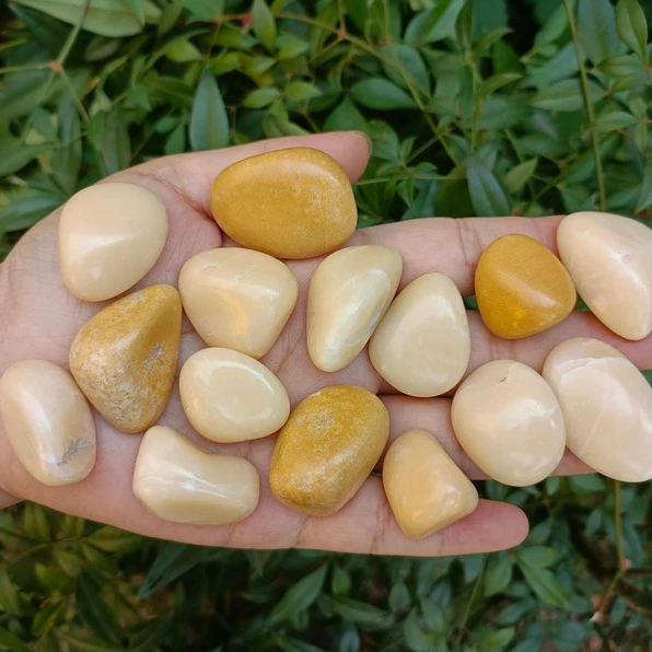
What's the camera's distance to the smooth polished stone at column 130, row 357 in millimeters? The camera is 283 mm from the smooth polished stone at column 130, row 357.
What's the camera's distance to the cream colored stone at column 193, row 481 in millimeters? The camera is 281 mm from the cream colored stone at column 193, row 481.
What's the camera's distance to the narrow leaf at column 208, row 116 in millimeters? The camera is 312 mm from the narrow leaf at column 208, row 116.
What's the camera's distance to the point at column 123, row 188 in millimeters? The camera is 295 mm from the point at column 123, row 188.
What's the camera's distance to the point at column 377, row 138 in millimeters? The camera is 317 mm from the point at column 377, row 138.
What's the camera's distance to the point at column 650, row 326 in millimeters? The camera is 299 mm from the point at column 650, row 326.
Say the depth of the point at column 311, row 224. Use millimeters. The camera is 300 mm from the point at column 311, row 224.
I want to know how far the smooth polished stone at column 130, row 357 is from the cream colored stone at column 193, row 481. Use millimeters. The distance is about 35 mm.
